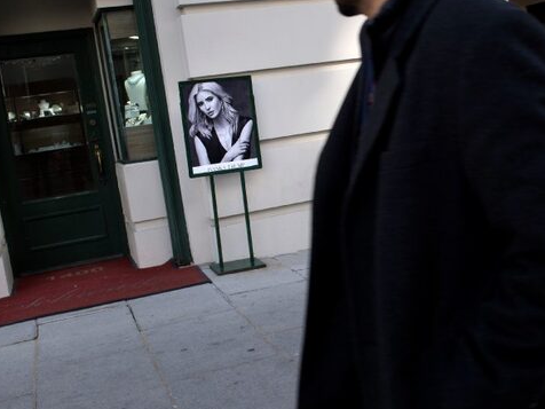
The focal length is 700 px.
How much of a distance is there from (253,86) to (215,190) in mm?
1069

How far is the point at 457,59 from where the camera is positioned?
3.91 feet

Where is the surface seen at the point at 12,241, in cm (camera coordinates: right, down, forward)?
(-277, 39, 751)

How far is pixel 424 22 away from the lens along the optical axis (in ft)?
4.21

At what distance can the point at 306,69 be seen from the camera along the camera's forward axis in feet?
22.5

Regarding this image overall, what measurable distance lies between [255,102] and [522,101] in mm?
5658

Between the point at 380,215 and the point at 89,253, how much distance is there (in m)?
6.97

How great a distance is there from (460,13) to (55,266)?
7.12m

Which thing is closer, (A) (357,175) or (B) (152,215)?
(A) (357,175)

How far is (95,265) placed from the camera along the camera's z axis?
764 centimetres

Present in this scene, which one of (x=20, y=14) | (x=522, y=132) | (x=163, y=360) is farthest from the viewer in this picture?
(x=20, y=14)

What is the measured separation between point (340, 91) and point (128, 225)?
8.75ft

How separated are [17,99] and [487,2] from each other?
7146 mm

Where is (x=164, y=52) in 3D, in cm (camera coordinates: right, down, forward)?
(-103, -145, 661)

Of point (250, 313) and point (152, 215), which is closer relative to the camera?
point (250, 313)

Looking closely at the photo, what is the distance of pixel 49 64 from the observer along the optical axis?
7.64 metres

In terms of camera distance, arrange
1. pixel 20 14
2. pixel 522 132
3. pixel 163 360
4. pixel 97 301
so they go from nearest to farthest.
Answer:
pixel 522 132 < pixel 163 360 < pixel 97 301 < pixel 20 14

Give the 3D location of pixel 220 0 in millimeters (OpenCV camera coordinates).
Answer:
(-487, -1905, 6442)

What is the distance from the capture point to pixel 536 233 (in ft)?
3.71

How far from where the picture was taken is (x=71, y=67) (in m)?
7.69

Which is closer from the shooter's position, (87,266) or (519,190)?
(519,190)

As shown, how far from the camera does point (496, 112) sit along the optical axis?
3.75 ft

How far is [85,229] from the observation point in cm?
781
